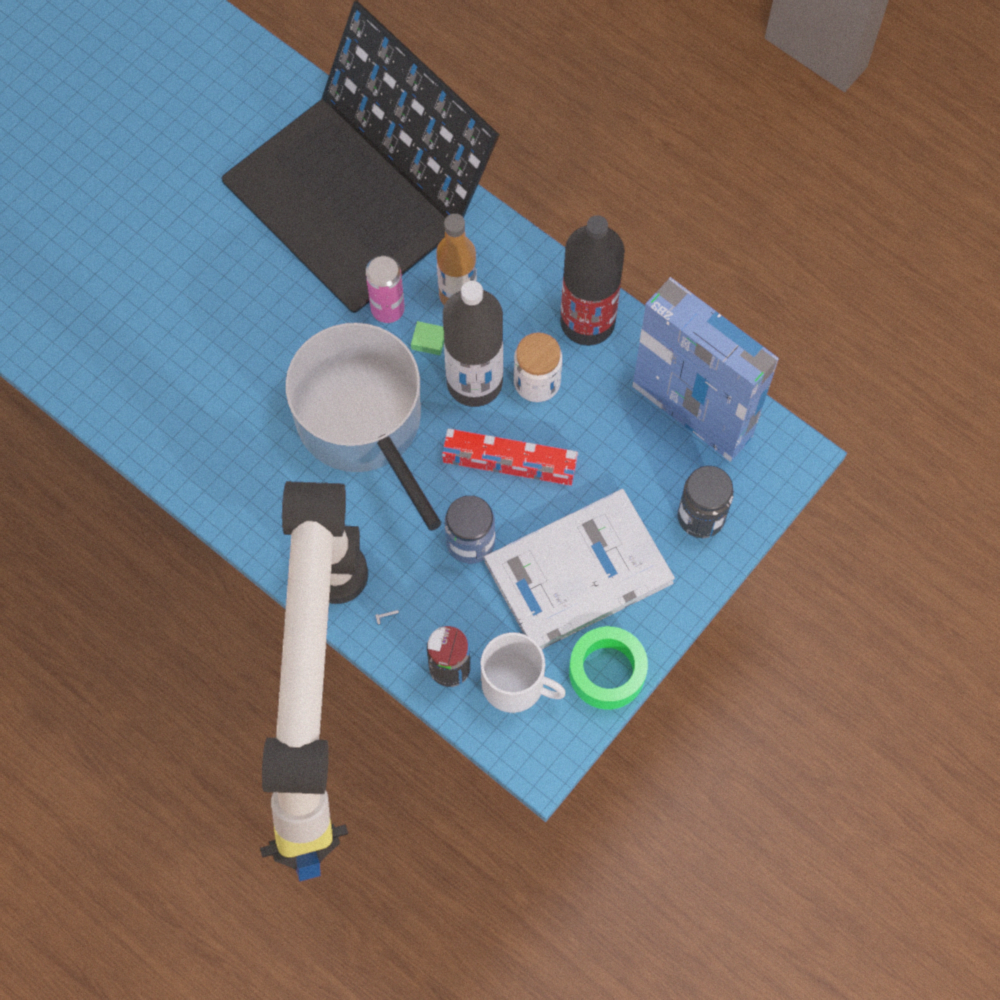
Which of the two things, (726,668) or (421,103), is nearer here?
(421,103)

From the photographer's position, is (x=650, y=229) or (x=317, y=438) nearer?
(x=317, y=438)

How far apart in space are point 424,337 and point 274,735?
0.957 meters

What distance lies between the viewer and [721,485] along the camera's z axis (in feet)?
9.051

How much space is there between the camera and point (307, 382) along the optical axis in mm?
2948

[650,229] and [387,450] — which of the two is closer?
[387,450]

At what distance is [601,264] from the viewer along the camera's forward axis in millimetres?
2746

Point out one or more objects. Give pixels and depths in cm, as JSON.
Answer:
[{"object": "jar", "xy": [705, 502], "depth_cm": 274.9}, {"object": "mug", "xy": [515, 673], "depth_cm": 278.7}]

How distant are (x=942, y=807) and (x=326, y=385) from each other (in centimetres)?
142.7

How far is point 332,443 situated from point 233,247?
17.34 inches

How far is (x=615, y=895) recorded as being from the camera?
11.288 feet

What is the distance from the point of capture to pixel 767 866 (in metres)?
3.459

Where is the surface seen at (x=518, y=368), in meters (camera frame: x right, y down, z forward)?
(0.028, -0.199, 2.864)

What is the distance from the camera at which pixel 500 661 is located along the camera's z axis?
2793 mm

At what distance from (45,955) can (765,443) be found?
1.598 meters

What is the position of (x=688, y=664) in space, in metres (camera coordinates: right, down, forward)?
(0.357, 0.312, 3.593)

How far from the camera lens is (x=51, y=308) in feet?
9.845

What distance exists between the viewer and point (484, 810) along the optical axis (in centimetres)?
349.5
